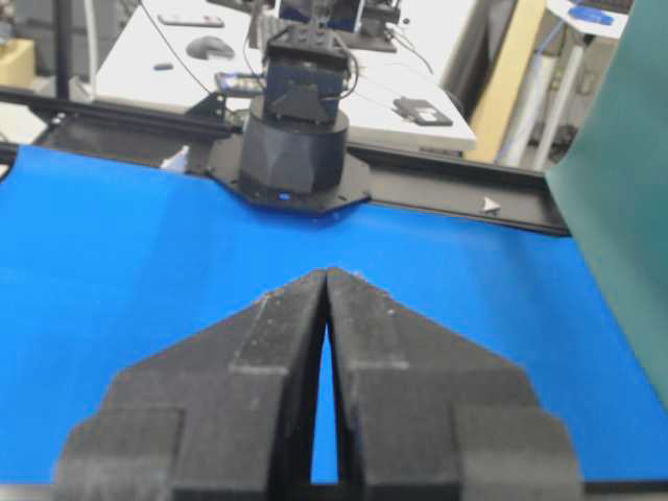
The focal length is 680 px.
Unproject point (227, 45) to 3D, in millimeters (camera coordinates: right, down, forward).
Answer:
(-190, -397, 1255)

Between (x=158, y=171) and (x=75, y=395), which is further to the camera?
(x=158, y=171)

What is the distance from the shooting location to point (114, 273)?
612 millimetres

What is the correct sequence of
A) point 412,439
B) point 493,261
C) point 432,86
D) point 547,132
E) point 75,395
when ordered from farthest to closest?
1. point 547,132
2. point 432,86
3. point 493,261
4. point 75,395
5. point 412,439

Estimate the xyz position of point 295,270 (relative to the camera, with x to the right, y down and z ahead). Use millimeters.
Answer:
(-33, 11, 668)

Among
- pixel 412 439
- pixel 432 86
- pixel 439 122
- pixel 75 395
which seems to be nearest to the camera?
pixel 412 439

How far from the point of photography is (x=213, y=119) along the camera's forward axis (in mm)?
951

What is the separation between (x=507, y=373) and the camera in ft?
0.302

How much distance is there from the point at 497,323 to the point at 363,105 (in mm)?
683

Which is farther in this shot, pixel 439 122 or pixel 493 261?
pixel 439 122

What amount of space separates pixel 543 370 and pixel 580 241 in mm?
207

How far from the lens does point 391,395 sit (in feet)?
0.283

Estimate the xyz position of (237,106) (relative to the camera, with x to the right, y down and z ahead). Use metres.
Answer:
(-0.137, -0.227, 1.004)

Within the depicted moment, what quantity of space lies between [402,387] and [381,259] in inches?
24.63

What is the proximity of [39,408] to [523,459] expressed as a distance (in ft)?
1.492

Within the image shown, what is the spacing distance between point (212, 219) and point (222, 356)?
0.635m

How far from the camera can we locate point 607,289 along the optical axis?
2.253 feet

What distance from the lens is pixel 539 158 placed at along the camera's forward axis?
2.515 meters

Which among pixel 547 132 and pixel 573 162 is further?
pixel 547 132

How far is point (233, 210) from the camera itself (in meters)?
0.747

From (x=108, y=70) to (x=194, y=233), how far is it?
0.556 m

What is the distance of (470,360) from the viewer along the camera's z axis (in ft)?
0.318

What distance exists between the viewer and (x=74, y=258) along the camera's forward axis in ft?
2.038
